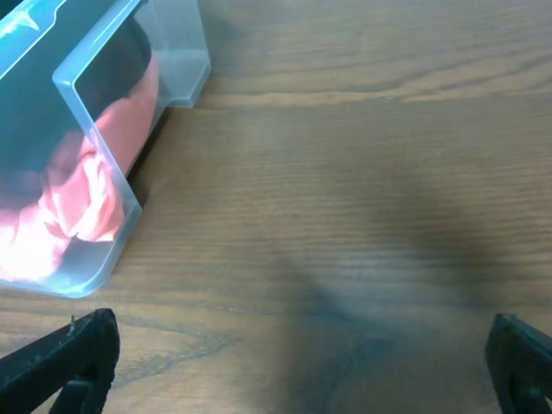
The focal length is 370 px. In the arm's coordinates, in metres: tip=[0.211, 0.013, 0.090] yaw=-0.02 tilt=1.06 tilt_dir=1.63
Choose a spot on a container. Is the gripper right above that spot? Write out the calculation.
Container: pixel (59, 87)
Where the gripper would land: (331, 405)
Gap right in the image ≈ -0.120 m
Gap up in the image ≈ 0.124 m
Image right, in the arm's axes = (cos(yaw), sin(yaw)) = (cos(-0.02), sin(-0.02)) = (1.000, -0.020)
Image up, in the arm's axes = (-sin(yaw), cos(yaw)) = (0.020, 1.000)
Move = gap right · image right + gap up · image up = -0.120 · (1.000, -0.020) + 0.124 · (0.020, 1.000) = (-0.118, 0.126) m
New position = tip + move = (0.211, 0.013) + (-0.118, 0.126) = (0.093, 0.139) m
Length of the move = √((-0.118)² + 0.126²) = 0.173 m
Lined up (within 0.02 m)? 0.173 ≥ 0.02, so no
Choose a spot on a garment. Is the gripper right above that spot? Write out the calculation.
Garment: pixel (10, 230)
Where the gripper would land: (331, 405)
Gap right in the image ≈ -0.152 m
Gap up in the image ≈ 0.069 m
Image right, in the arm's axes = (cos(yaw), sin(yaw)) = (cos(-0.02), sin(-0.02)) = (1.000, -0.020)
Image up, in the arm's axes = (-sin(yaw), cos(yaw)) = (0.020, 1.000)
Move = gap right · image right + gap up · image up = -0.152 · (1.000, -0.020) + 0.069 · (0.020, 1.000) = (-0.151, 0.072) m
New position = tip + move = (0.211, 0.013) + (-0.151, 0.072) = (0.060, 0.085) m
Length of the move = √((-0.151)² + 0.072²) = 0.167 m
Lined up (within 0.02 m)? 0.167 ≥ 0.02, so no
